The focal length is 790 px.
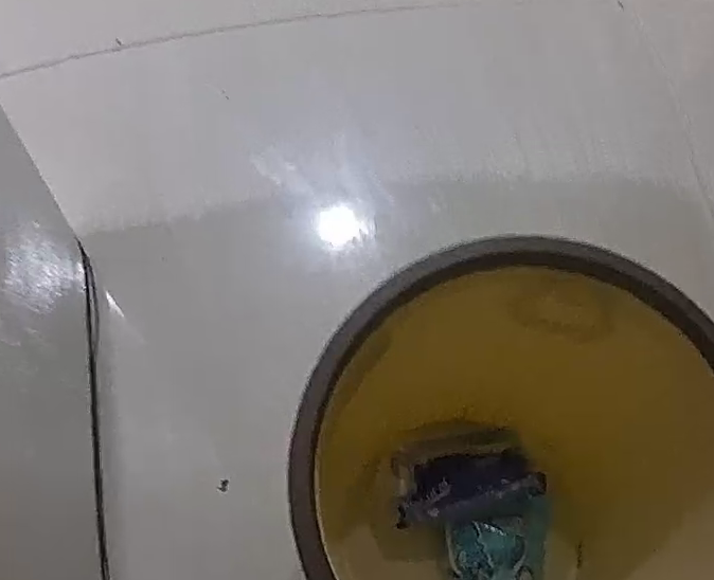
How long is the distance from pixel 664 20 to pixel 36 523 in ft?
2.676

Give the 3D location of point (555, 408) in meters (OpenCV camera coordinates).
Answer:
(0.140, 0.080, 0.542)

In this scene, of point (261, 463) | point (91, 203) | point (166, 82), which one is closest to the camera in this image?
point (261, 463)

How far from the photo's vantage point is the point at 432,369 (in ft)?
1.625

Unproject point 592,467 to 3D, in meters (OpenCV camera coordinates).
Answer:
(0.170, 0.123, 0.541)

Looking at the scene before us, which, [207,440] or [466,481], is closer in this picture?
[466,481]

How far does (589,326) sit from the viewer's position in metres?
0.443

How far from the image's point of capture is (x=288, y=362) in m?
0.641

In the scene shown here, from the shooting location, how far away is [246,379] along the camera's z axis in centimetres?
63.3

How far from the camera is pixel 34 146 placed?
72.2 centimetres

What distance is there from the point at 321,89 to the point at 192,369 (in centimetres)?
30.4

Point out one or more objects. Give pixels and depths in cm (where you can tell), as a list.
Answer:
- dark blue wrapper (466, 484): 55.7 cm
- black cable (106, 521)

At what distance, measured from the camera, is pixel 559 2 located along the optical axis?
82.8 centimetres

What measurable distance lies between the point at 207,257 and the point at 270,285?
0.062 metres

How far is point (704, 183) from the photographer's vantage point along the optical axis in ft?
2.427

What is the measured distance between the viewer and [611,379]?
0.474m

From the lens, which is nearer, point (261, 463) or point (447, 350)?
point (447, 350)

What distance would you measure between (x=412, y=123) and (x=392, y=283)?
0.391 meters
